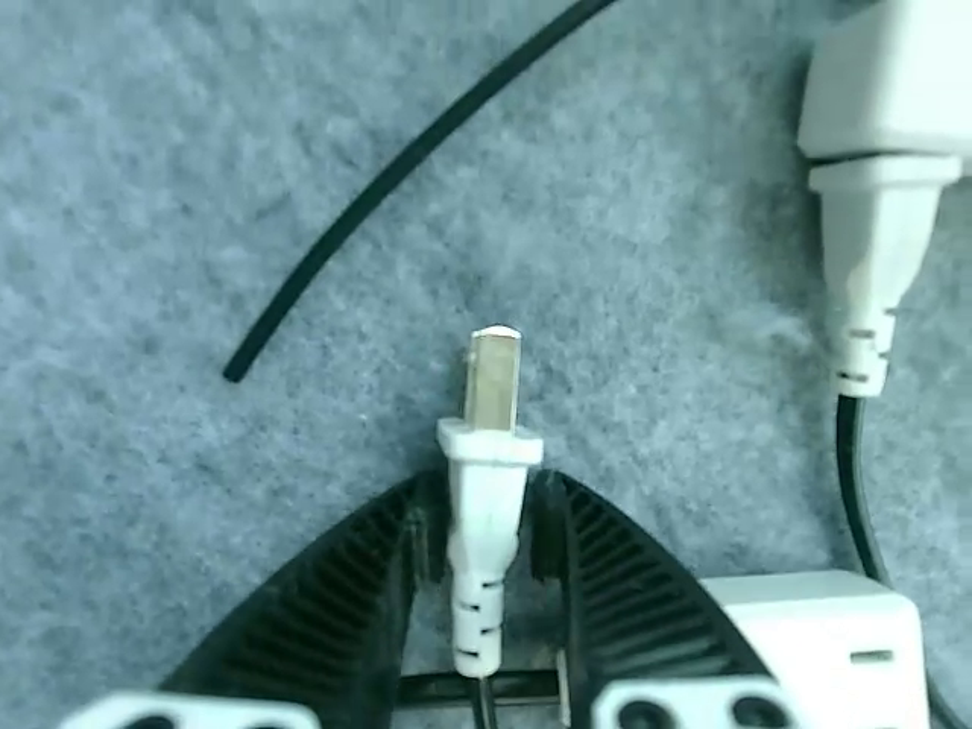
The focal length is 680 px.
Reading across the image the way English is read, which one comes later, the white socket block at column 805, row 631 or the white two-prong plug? The white socket block
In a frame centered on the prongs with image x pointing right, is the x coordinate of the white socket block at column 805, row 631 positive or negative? Positive
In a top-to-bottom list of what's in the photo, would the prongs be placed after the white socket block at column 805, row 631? No
